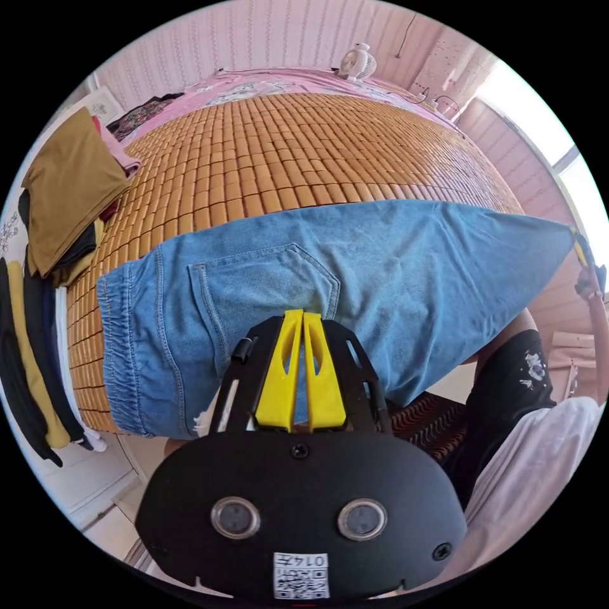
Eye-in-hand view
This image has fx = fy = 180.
nearest to cam (the spot at pixel 352,372|the spot at pixel 300,245): the spot at pixel 352,372
farther from viewpoint the spot at pixel 332,208 vs the spot at pixel 193,328: the spot at pixel 332,208
more distant: the spot at pixel 356,219 or the spot at pixel 190,257: the spot at pixel 356,219
sensor-to-spot at pixel 354,242 distance: 0.189 m
3D distance between the spot at pixel 352,372 and the spot at pixel 190,257: 0.188 m
distance from the spot at pixel 332,208 to the spot at pixel 300,245: 0.073 m
